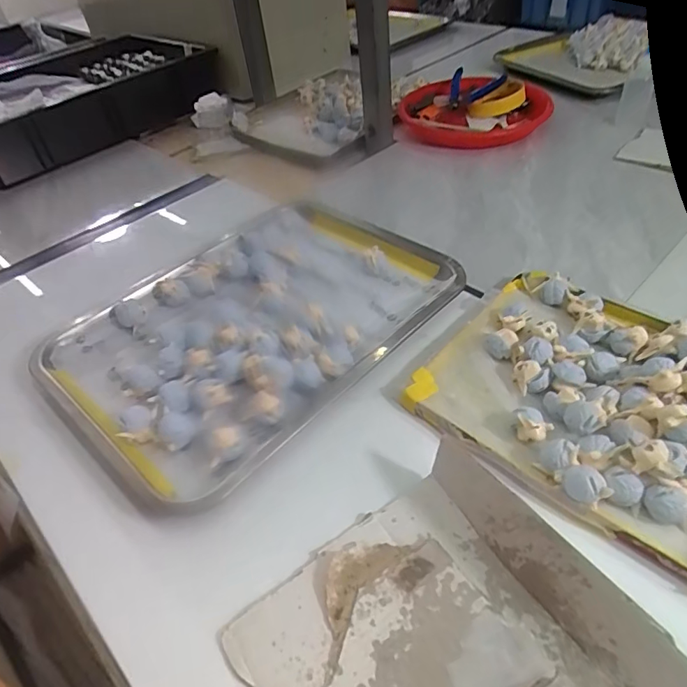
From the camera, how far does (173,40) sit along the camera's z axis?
970 millimetres

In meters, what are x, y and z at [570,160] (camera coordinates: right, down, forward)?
(0.311, -0.252, 0.699)

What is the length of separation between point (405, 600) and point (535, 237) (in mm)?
417

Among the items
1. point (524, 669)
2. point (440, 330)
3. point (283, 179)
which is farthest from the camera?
point (283, 179)

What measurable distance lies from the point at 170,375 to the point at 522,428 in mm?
286

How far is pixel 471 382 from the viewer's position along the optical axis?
420 millimetres

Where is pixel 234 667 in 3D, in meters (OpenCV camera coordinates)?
(-0.061, 0.181, 0.284)

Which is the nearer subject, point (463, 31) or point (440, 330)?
point (440, 330)

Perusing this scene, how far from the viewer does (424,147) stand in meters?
0.75

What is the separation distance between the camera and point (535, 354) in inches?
16.10

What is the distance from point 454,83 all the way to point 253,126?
0.36 meters

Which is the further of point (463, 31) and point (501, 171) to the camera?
point (463, 31)

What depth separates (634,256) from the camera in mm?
519

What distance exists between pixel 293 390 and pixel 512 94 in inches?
25.99

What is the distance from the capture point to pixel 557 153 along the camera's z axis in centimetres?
70.2

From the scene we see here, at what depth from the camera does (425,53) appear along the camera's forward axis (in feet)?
3.70

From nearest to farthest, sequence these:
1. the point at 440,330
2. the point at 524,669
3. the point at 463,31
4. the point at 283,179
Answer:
1. the point at 524,669
2. the point at 440,330
3. the point at 283,179
4. the point at 463,31

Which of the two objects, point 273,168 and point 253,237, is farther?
point 273,168

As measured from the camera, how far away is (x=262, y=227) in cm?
59.0

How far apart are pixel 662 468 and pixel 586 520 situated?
0.184ft

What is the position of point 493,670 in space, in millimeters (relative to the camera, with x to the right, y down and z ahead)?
(80, 174, 270)

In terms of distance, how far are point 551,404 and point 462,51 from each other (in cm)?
104.4

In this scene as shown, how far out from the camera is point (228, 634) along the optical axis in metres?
0.29
